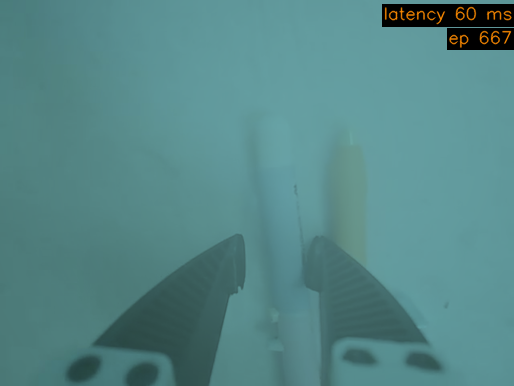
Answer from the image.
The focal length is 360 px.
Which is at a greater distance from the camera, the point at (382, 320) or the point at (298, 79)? It's the point at (298, 79).
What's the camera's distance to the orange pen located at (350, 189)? It's roughly 5.1 inches from the lens.
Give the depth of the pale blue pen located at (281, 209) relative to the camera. Depth: 5.2 inches.
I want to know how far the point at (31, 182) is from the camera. 5.6 inches.
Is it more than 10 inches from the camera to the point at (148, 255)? no
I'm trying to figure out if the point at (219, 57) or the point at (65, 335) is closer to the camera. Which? That would be the point at (219, 57).
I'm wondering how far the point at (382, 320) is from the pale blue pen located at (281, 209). Close to 2.2 inches.
